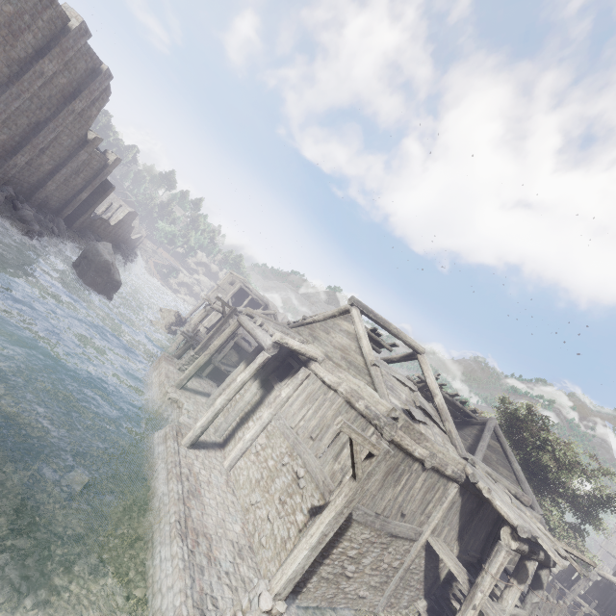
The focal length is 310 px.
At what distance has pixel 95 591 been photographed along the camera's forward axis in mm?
6293

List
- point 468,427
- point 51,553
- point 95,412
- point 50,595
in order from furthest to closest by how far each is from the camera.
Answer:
1. point 468,427
2. point 95,412
3. point 51,553
4. point 50,595

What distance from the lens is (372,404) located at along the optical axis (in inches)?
390

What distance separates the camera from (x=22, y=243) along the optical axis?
22.2 m

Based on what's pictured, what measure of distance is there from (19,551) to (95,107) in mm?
32022

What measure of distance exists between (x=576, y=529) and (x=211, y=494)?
27957mm

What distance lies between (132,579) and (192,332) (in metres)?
19.8

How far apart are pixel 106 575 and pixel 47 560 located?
1.23 m

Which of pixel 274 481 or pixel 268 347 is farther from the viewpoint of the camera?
pixel 268 347

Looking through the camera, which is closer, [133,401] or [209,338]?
[133,401]

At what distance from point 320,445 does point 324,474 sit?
1004 millimetres

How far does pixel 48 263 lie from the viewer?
2336 centimetres

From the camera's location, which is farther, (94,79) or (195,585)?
(94,79)

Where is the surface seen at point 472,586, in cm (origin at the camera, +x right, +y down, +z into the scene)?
(510, 867, 958)

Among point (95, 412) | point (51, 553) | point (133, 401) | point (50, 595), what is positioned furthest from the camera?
point (133, 401)

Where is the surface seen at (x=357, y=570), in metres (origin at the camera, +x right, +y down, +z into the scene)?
(1.58, 8.35, 9.80)

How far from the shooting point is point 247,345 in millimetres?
23734

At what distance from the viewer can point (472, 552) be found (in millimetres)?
13031

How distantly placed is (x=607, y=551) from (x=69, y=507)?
62.0 meters

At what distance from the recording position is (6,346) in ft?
37.1

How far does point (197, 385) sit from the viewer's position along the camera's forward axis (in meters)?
17.8

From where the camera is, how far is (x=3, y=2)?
628 inches

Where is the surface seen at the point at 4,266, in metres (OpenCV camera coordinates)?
(-16.75, -2.31, 16.98)
